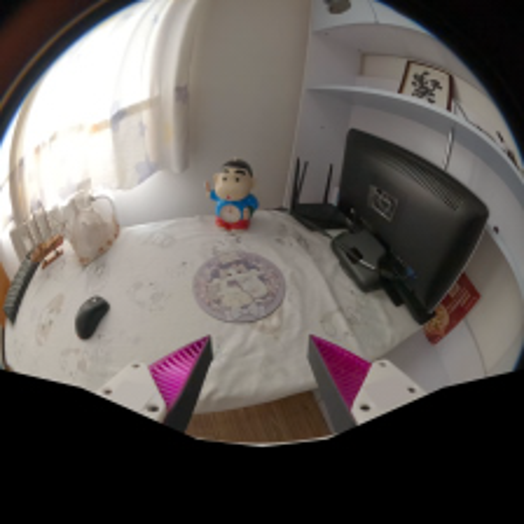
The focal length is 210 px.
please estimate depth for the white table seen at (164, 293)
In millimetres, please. About 444 mm from the camera.
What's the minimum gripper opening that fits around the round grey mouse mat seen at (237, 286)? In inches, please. That'd be about 8.8 in.
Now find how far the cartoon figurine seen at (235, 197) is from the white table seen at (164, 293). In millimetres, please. Around 319 mm, point to point.
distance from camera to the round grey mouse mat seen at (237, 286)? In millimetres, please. Looks like 488 mm.
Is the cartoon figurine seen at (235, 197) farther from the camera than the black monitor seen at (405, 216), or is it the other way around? The cartoon figurine is farther.
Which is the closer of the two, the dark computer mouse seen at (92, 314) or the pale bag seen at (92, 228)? The dark computer mouse is closer.
